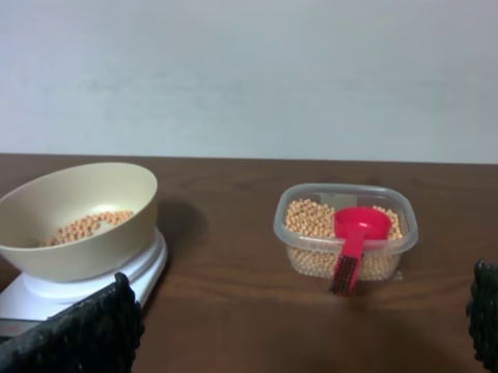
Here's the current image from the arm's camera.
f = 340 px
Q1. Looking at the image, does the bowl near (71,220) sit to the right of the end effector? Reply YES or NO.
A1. NO

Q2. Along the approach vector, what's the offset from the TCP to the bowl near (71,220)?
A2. Around 11.3 inches

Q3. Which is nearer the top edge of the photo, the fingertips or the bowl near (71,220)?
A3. The bowl near (71,220)

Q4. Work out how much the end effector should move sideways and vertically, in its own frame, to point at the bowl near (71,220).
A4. 11.1 inches to the left, 5.6 inches down

